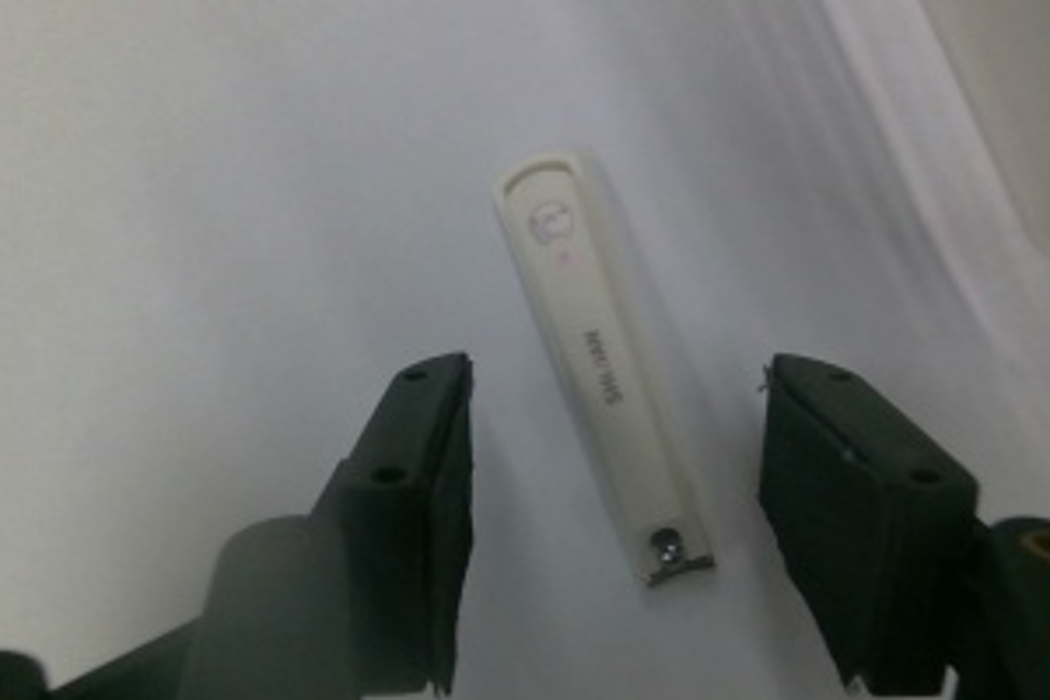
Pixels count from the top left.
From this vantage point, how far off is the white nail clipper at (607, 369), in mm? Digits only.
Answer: 127
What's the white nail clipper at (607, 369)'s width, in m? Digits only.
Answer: 0.013
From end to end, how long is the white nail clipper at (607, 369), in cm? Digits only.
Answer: 7.3
